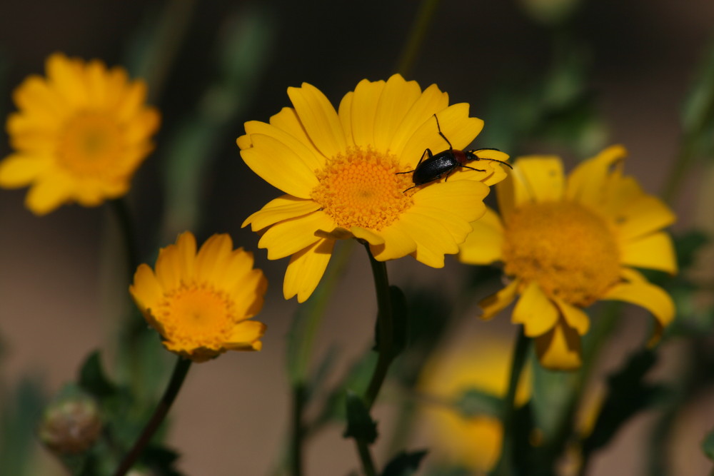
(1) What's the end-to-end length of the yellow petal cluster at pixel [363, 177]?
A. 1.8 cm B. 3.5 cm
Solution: B. 3.5 cm
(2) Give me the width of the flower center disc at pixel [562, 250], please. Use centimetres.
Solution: 1.7 cm
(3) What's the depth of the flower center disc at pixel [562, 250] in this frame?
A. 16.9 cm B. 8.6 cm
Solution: A. 16.9 cm
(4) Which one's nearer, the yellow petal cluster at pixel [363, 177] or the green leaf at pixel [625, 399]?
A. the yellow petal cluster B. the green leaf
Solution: A. the yellow petal cluster
